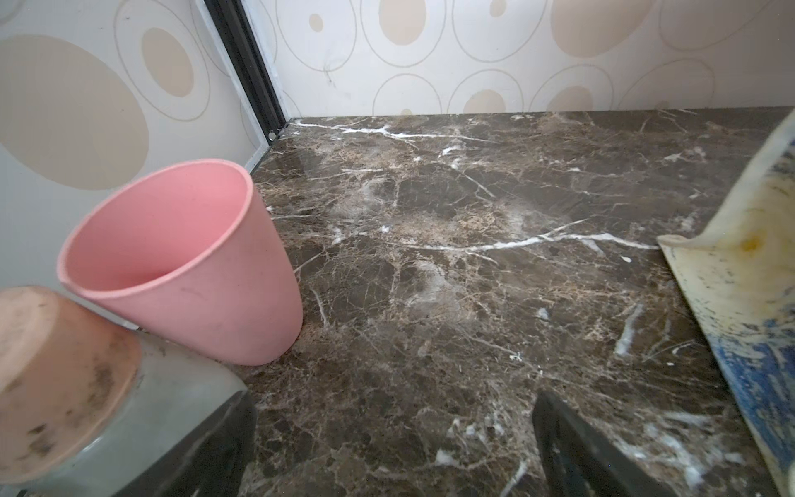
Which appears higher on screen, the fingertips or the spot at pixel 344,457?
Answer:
The fingertips
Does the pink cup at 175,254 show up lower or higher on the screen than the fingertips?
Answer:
Higher
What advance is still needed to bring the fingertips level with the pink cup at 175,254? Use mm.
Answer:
About 76 millimetres
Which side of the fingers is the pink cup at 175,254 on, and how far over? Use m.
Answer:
0.123 metres left
